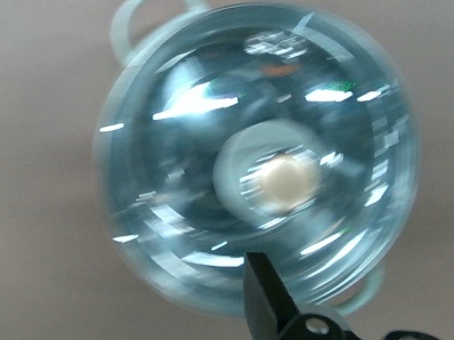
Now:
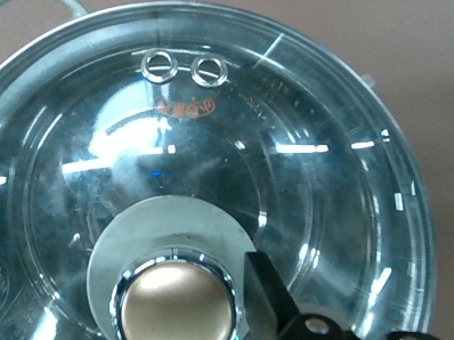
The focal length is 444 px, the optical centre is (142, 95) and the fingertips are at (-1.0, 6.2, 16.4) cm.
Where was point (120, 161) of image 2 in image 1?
[237, 101]
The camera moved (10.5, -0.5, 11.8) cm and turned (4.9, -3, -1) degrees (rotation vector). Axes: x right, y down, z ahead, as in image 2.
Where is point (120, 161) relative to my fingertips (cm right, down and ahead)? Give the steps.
In image 1: (237, 101)
Lens distortion: small
Without the rotation = (237, 101) rotated by (-4.9, 3, 1) degrees = (262, 141)
Disparity in x = 262 − 120 = 142 px
Pixels from centre = 262 − 142 = 120 px
Depth = (focal length × move right − pixels from centre × move ahead) / disparity = (444 × 10.5 − 120 × 11.8) / 142 = (4662 − 1416) / 142 = 3246 / 142 = 22.9 cm
Right of the camera = (x − centre x) × depth / focal length = (120 − 142) × 22.9 / 444 = -1.1 cm
Down from the camera = (y − centre y) × depth / focal length = (161 − 95) × 22.9 / 444 = 3.4 cm
From the fingertips = (right, down, depth) − fingertips = (-1.1, 3.4, 22.9) − (-1.0, 6.2, 16.4) = (-0.1, -2.8, 6.5) cm
Between the fingers? no
